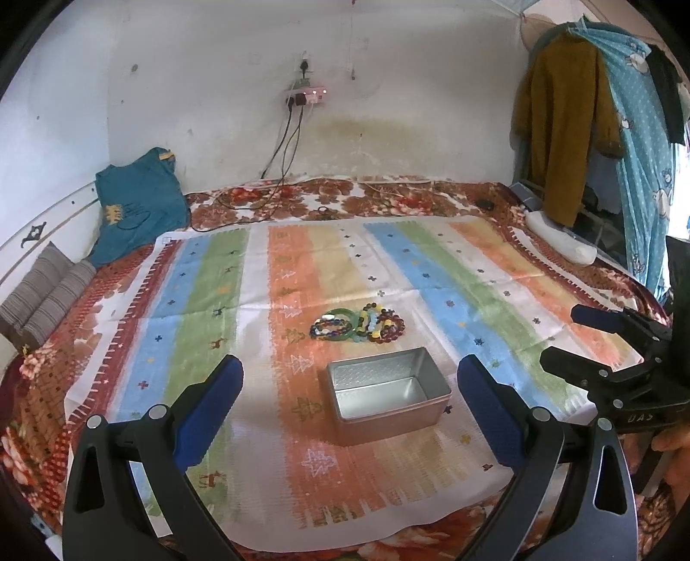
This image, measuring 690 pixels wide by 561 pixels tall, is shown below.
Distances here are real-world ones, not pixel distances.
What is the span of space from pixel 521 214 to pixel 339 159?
900 millimetres

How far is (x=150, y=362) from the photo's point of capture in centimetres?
35.3

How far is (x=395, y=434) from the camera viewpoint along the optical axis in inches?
11.86

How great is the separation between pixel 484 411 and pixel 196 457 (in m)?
0.10

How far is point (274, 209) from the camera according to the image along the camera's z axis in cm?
92.8

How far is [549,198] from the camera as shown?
0.91 meters

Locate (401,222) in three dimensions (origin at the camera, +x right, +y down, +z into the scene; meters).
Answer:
(0.185, -0.223, 0.923)

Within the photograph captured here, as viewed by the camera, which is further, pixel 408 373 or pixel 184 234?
pixel 184 234

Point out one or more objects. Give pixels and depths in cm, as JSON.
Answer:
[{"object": "white bolster", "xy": [561, 242], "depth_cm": 82.9}, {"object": "teal garment", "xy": [138, 203], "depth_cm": 73.2}, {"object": "floral bedspread", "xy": [388, 194], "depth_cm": 106.5}, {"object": "striped cloth", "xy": [453, 276], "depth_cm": 64.3}, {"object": "open empty metal tin", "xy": [386, 395], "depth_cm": 35.9}]

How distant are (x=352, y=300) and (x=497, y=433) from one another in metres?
0.48

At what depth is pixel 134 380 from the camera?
0.31 m

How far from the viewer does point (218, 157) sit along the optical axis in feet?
3.14

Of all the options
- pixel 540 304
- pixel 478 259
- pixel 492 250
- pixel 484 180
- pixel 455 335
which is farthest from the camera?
pixel 484 180

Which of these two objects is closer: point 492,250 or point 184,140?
point 492,250

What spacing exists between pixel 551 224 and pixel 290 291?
1.13 metres

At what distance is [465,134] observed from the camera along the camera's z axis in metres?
1.09

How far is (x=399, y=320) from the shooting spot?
0.49 m

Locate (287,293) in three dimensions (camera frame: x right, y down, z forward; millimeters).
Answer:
(-131, 18, 551)
